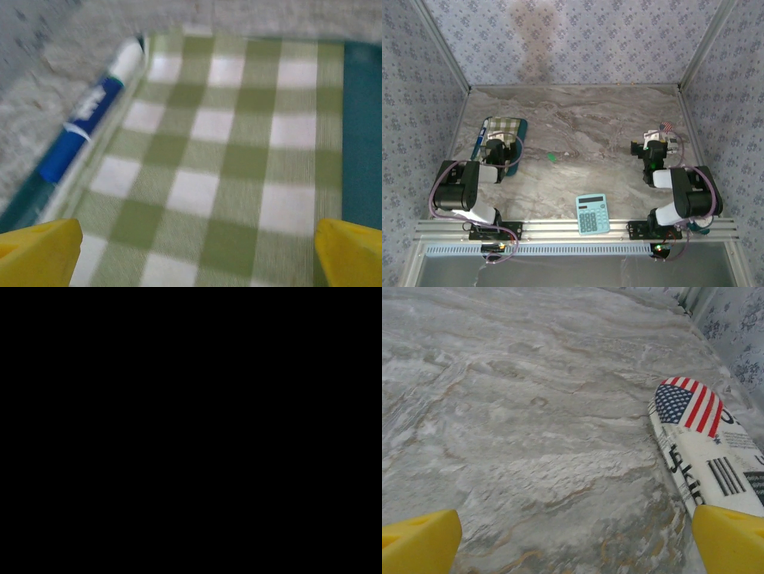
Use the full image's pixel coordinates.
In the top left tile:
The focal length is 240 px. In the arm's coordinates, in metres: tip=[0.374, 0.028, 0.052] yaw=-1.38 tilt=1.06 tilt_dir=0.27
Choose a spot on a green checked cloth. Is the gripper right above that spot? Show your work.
Green checked cloth: at (239, 155)
Where the gripper would land: (204, 246)
Offset right in the image ≈ 0.022 m
Offset up in the image ≈ 0.050 m
Image right, in the arm's axes = (cos(yaw), sin(yaw)) = (cos(-1.38), sin(-1.38)) = (0.190, -0.982)
Image up, in the arm's axes = (-sin(yaw), cos(yaw)) = (0.982, 0.190)
Move = offset right × image right + offset up × image up = 0.022 × (0.190, -0.982) + 0.050 × (0.982, 0.190) = (0.053, -0.012) m
Goal = tip + move = (0.374, 0.028) + (0.053, -0.012) = (0.427, 0.016) m
Length of the move = √(0.053² + (-0.012)²) = 0.054 m
Lined up (within 0.02 m)? 0.054 ≥ 0.02, so no
